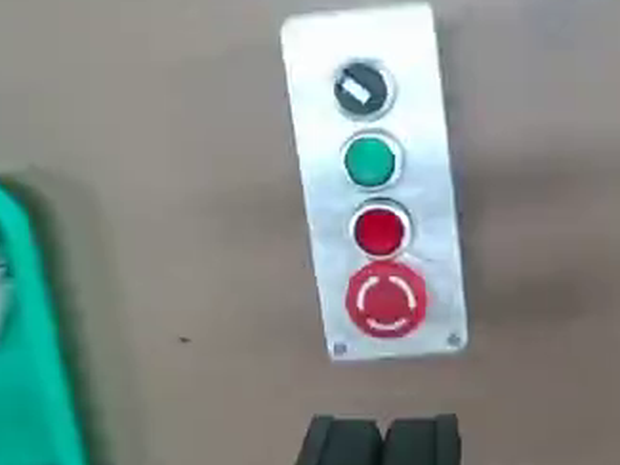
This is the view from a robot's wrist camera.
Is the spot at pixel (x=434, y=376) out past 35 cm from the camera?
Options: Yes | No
Yes
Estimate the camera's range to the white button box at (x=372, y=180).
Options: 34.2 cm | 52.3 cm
34.2 cm
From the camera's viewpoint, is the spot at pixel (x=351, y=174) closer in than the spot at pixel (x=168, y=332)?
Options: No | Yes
Yes
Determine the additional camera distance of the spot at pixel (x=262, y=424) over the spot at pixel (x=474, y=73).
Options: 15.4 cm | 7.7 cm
7.7 cm
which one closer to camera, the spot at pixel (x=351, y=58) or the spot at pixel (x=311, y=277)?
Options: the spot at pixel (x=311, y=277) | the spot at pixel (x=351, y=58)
the spot at pixel (x=351, y=58)
